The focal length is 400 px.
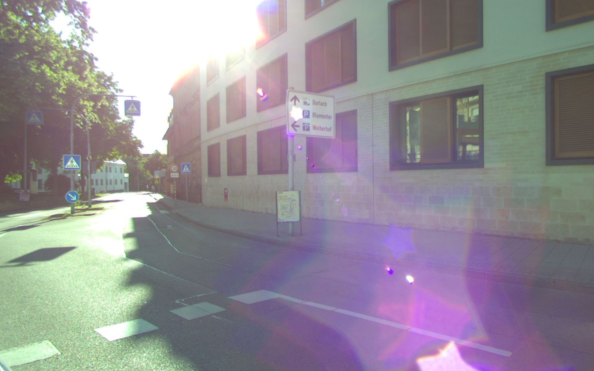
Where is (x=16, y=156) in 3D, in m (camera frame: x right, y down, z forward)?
(-24.30, -2.51, 36.34)

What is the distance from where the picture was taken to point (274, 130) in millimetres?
17980

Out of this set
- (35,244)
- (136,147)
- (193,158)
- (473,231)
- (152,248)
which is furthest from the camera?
(136,147)

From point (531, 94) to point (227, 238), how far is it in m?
9.41

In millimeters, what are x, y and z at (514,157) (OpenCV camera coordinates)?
(5220, -651, 9264)

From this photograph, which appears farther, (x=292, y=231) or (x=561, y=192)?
(x=292, y=231)

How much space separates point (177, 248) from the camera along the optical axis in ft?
35.0

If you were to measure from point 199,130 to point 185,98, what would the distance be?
27.6 feet

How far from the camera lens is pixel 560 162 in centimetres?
843

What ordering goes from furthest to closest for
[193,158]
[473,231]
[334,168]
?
[193,158]
[334,168]
[473,231]

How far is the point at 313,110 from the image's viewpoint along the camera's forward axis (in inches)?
452

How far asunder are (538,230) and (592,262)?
6.96 ft

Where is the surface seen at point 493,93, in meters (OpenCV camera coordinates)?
(4.89, -2.21, 9.60)

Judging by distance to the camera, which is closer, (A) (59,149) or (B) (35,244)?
(B) (35,244)

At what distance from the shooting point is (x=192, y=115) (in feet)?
109

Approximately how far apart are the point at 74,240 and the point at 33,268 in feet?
15.8

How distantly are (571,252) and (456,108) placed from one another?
4.78 metres

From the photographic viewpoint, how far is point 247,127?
20839 mm

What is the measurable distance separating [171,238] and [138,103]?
39.6ft

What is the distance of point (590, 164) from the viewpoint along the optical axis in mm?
8023

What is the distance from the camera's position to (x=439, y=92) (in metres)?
10.8

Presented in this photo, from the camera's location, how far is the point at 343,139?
46.8 ft

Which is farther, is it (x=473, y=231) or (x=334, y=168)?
(x=334, y=168)
